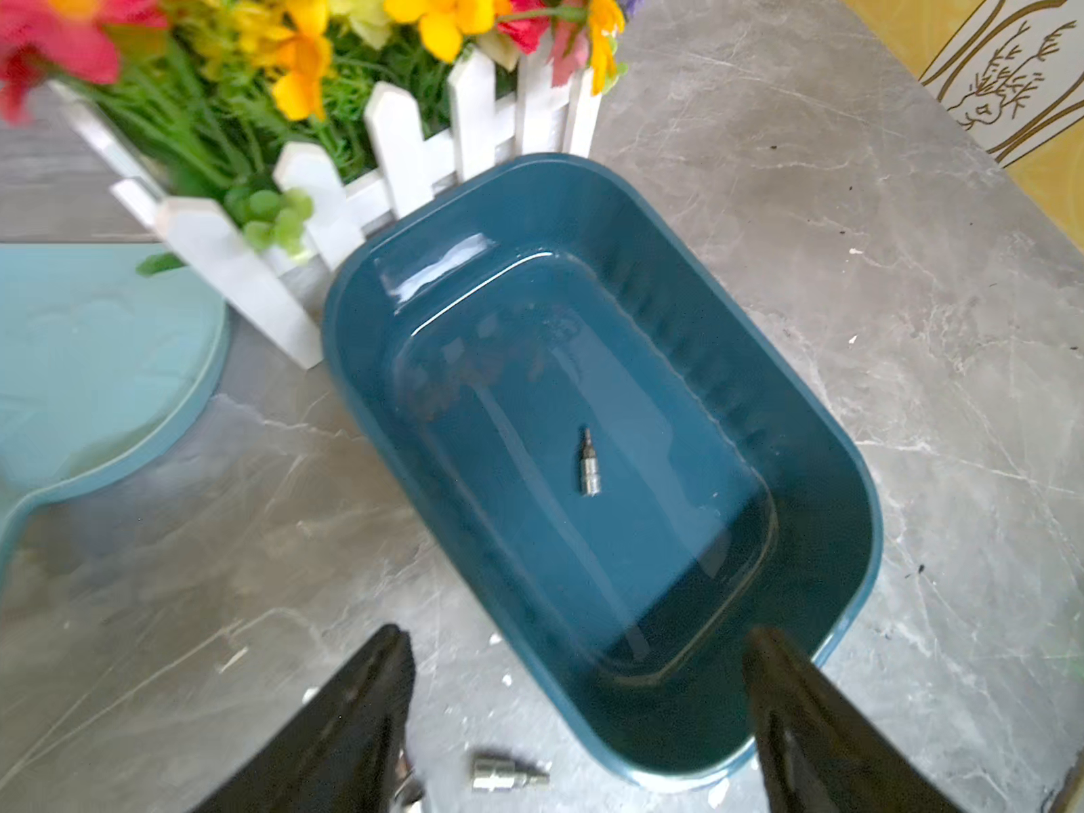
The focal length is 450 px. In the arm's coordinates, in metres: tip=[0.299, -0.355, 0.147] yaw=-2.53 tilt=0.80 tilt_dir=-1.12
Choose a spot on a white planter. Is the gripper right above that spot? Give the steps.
White planter: at (538, 120)
Going straight down, the gripper lands at: (526, 596)
Gap right in the image ≈ -0.005 m (measured parallel to the ground, though from here the point appears right of the landing spot)
Gap up in the image ≈ 0.206 m
Image right, in the arm's axes = (cos(yaw), sin(yaw)) = (cos(-2.53), sin(-2.53)) = (-0.819, -0.574)
Image up, in the arm's axes = (-sin(yaw), cos(yaw)) = (0.574, -0.819)
Move = gap right × image right + gap up × image up = -0.005 × (-0.819, -0.574) + 0.206 × (0.574, -0.819) = (0.122, -0.166) m
New position = tip + move = (0.299, -0.355) + (0.122, -0.166) = (0.421, -0.521) m
Length of the move = √(0.122² + (-0.166)²) = 0.206 m
Lined up (within 0.02 m)? 0.206 ≥ 0.02, so no
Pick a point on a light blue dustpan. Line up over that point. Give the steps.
Light blue dustpan: at (69, 353)
Going straight down, the gripper lands at: (526, 596)
Gap right in the image ≈ -0.228 m
Gap up in the image ≈ 0.107 m
Image right, in the arm's axes = (cos(yaw), sin(yaw)) = (cos(-2.53), sin(-2.53)) = (-0.819, -0.574)
Image up, in the arm's axes = (-sin(yaw), cos(yaw)) = (0.574, -0.819)
Move = gap right × image right + gap up × image up = -0.228 × (-0.819, -0.574) + 0.107 × (0.574, -0.819) = (0.248, 0.043) m
New position = tip + move = (0.299, -0.355) + (0.248, 0.043) = (0.547, -0.312) m
Length of the move = √(0.248² + 0.043²) = 0.252 m
Lined up before the move (within 0.02 m)? 0.252 ≥ 0.02, so no
